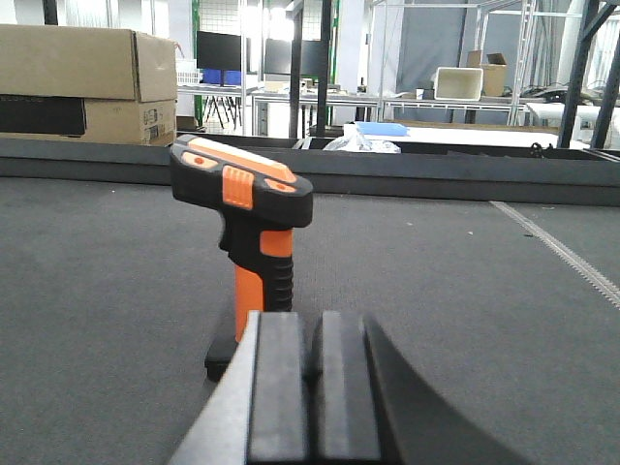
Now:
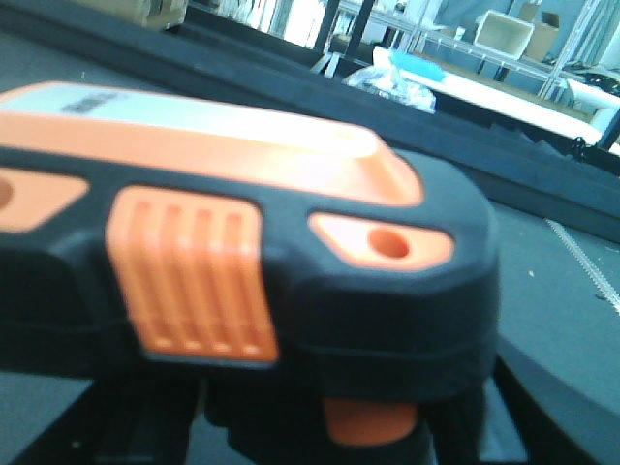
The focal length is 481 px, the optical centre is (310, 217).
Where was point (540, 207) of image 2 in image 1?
[481, 194]
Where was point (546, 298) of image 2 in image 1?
[482, 244]
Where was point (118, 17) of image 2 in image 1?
[130, 146]
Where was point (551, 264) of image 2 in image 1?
[489, 225]
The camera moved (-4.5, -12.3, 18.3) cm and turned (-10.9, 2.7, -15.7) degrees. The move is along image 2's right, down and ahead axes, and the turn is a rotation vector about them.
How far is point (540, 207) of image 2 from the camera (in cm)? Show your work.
Same point in image 1: (481, 194)
Lens distortion: small
Corrected for the turn = (481, 194) rotated by (10.9, -2.7, 15.7) degrees = (471, 147)
Disparity in x = 471 - 540 = -69 px
Pixels from centre = 471 - 310 = 161 px
Depth = (focal length · move right - pixels from centre · move ahead) / disparity = (481 · (-4.5) - 161 · 18.3) / (-69) = (-2164.5 - 2946.3) / (-69) = -5110.8 / (-69) = 74.1 cm
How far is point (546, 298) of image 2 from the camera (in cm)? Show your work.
Same point in image 1: (482, 244)
Lens distortion: small
Corrected for the turn = (482, 244) rotated by (10.9, -2.7, 15.7) degrees = (456, 195)
Disparity in y = 195 - 298 = -103 px
Pixels from centre = 195 - 217 = -22 px
Depth = (focal length · move down - pixels from centre · move ahead) / disparity = (481 · (-12.3) - (-22) · 18.3) / (-103) = (-5916.3 - (-402.6)) / (-103) = -5513.7 / (-103) = 53.5 cm
